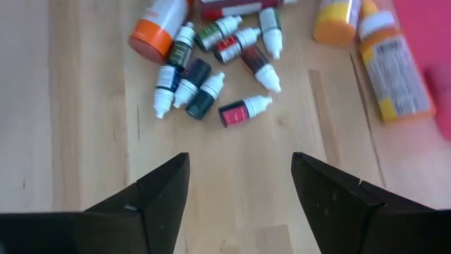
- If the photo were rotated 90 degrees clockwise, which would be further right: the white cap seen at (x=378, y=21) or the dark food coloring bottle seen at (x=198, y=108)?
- The white cap.
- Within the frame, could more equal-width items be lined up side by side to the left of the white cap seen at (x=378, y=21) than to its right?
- Yes.
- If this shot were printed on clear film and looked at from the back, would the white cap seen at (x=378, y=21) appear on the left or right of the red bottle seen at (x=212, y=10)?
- Left.
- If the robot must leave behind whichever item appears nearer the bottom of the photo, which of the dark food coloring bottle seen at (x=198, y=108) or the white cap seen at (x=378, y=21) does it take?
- The white cap.
